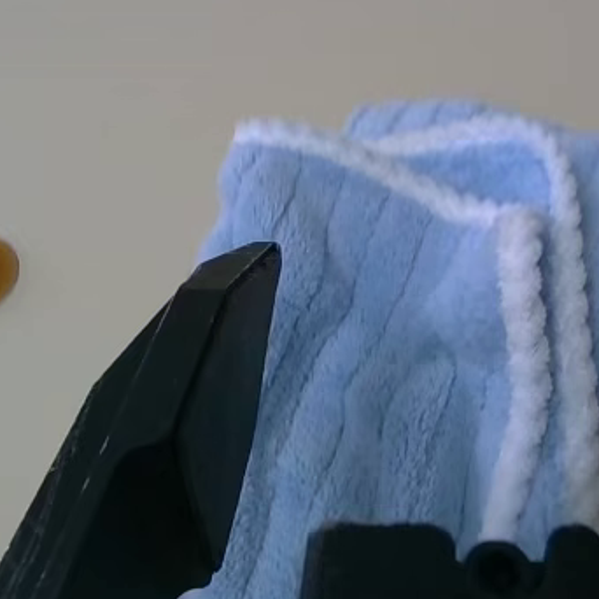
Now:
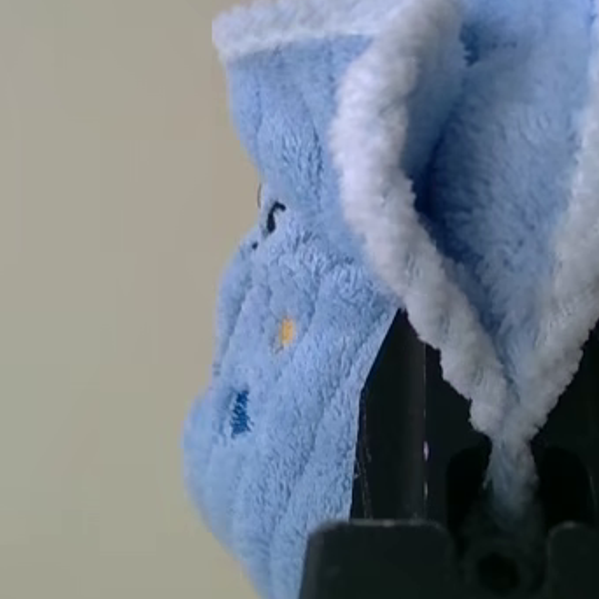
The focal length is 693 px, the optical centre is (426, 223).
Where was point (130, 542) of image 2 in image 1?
out of view
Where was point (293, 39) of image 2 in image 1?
moved
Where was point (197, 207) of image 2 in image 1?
out of view
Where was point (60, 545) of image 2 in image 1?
out of view
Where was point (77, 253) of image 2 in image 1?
out of view
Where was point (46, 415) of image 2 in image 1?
out of view
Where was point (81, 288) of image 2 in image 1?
out of view
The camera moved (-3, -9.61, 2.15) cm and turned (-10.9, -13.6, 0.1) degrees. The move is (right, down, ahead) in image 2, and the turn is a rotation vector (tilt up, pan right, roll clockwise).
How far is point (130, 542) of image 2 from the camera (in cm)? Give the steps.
Match in image 1: out of view, so can't triangulate
Depth ≈ 22.7 cm
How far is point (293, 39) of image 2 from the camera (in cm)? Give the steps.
Match in image 1: it moved, so can't triangulate
Depth ≈ 10.8 cm
